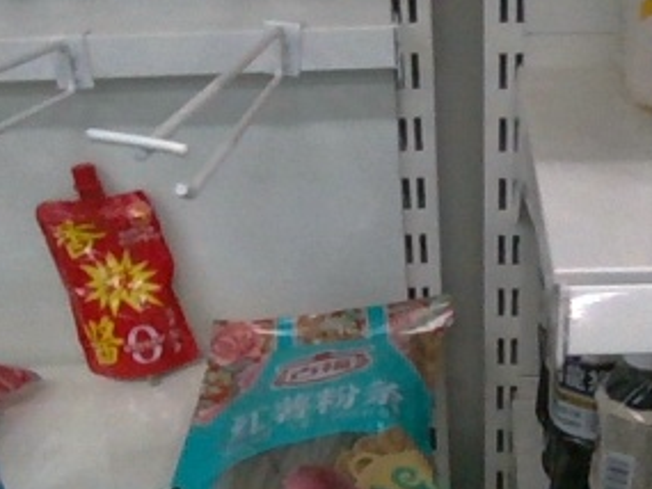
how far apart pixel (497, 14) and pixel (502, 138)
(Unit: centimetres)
9.3 centimetres
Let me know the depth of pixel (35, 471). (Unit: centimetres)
69.0 centimetres
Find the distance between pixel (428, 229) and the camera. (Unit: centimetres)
76.0 centimetres
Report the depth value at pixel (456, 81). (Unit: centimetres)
71.3 centimetres
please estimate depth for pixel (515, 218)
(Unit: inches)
29.0 inches
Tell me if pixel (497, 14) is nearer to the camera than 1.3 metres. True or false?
true
